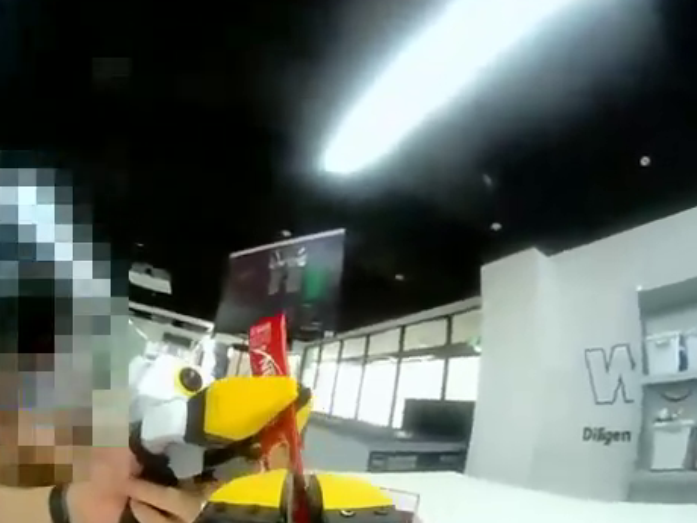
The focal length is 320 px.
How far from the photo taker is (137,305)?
15.276 ft

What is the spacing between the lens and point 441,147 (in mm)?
2096

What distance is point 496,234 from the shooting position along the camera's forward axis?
2.740 meters

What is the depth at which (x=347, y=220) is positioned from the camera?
294.7 centimetres

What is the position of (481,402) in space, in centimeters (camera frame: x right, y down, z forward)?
(124.1, 119.6, 252.3)

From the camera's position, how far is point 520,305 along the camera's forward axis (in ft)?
8.440

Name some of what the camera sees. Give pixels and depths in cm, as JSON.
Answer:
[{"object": "dark hanging screen", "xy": [284, 281], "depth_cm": 108.9}]

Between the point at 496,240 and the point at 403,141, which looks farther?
the point at 496,240

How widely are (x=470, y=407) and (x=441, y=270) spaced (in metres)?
1.510

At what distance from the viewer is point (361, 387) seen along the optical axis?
488.6 centimetres

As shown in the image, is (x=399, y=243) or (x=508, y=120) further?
(x=399, y=243)

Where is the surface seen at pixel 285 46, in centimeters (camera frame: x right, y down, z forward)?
(-29.9, -128.7, 155.3)

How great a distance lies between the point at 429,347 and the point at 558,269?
221.5 centimetres

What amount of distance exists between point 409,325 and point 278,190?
2951mm

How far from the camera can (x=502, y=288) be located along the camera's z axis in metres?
2.811

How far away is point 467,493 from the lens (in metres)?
0.752

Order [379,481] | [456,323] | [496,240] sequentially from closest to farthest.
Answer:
[379,481]
[496,240]
[456,323]

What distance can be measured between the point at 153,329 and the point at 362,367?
147.90 inches
